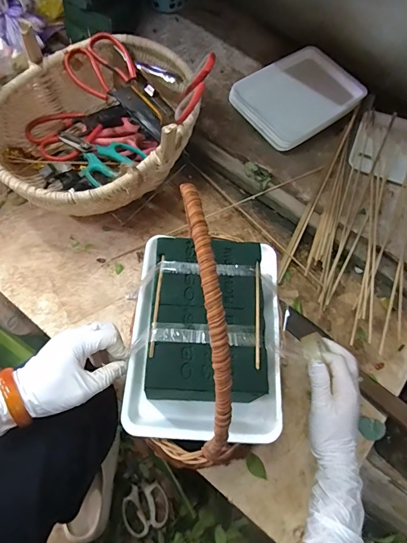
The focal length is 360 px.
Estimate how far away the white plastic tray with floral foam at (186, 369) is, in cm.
38.0
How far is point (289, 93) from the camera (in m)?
0.681
